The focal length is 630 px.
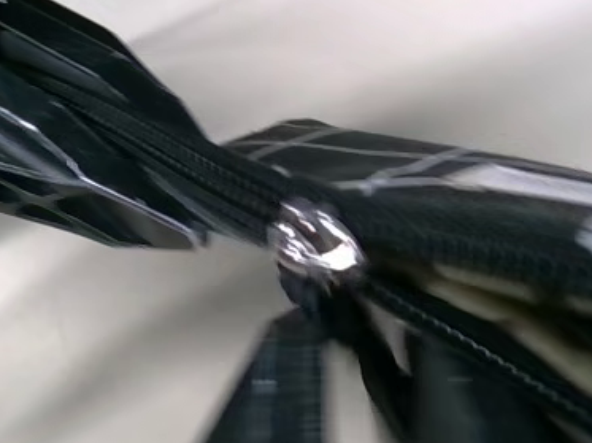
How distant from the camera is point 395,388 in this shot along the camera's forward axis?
8.6 centimetres

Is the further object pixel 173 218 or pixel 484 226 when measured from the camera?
pixel 173 218

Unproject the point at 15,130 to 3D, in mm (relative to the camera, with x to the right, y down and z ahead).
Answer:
(-43, -14, 99)

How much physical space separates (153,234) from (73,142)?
19mm

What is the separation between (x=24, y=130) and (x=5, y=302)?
0.357 feet

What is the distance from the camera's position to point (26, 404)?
16.9cm

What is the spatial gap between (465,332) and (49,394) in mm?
134

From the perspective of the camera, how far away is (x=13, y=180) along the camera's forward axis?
9.9 centimetres

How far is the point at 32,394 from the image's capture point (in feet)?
0.558

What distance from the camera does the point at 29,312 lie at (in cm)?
18.6

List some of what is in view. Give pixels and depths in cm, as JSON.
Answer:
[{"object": "zipper slider", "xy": [313, 240], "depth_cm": 8.1}]

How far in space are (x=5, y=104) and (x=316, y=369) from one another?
6.6 cm

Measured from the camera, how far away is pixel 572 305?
0.070 meters

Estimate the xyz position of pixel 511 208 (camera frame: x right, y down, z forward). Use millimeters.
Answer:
(26, -1, 74)

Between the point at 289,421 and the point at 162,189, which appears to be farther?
the point at 162,189

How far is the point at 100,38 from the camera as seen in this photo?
0.362 ft

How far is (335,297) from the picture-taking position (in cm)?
8.2
